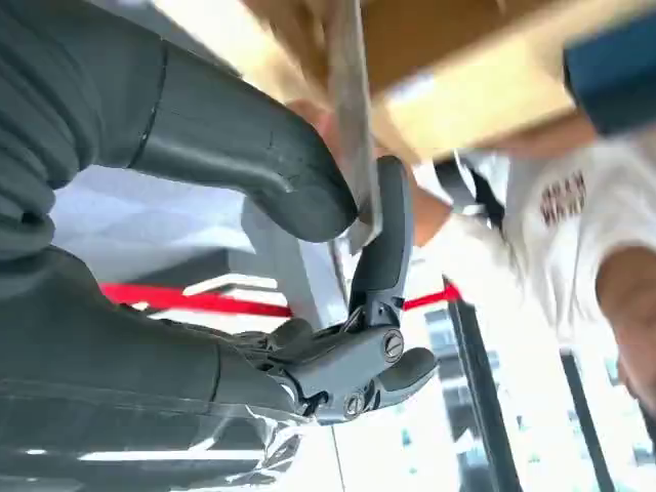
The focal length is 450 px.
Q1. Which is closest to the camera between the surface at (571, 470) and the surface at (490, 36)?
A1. surface at (490, 36)

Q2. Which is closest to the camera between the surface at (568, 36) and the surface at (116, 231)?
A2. surface at (568, 36)

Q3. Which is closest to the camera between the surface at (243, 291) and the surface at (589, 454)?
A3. surface at (589, 454)

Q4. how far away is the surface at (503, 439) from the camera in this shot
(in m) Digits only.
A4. 2.80

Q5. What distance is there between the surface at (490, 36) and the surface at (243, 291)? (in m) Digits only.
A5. 3.10

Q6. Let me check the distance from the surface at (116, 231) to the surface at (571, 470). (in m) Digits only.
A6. 3.12

